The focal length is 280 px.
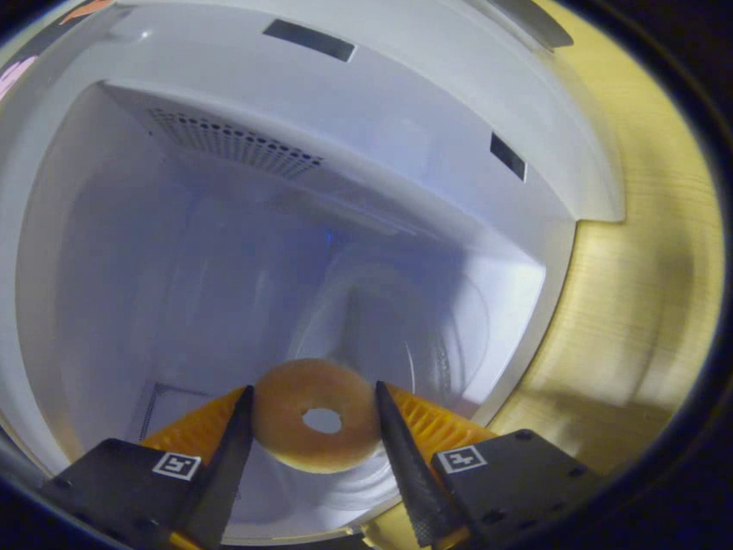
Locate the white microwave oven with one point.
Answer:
(311, 168)

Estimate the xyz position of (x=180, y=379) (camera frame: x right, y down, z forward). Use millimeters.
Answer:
(-228, 156, 269)

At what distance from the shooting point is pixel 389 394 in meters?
0.128

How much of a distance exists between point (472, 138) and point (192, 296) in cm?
35.6

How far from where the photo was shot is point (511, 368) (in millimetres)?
111

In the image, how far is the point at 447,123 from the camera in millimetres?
67

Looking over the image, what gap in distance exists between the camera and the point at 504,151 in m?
0.080

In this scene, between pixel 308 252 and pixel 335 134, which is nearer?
pixel 335 134

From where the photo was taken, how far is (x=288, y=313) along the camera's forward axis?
373 mm

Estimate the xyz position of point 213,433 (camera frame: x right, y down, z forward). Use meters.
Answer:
(-0.055, 0.071, 0.078)

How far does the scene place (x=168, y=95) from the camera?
39 mm

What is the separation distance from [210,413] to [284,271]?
30.3 centimetres

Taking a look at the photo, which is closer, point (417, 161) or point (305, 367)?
point (417, 161)

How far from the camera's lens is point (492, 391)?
0.109 m

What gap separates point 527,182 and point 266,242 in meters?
0.350

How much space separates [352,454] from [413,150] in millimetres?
135

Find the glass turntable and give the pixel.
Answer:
(449,333)

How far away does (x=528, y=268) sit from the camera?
10.9 centimetres

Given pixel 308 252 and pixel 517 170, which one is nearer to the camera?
pixel 517 170
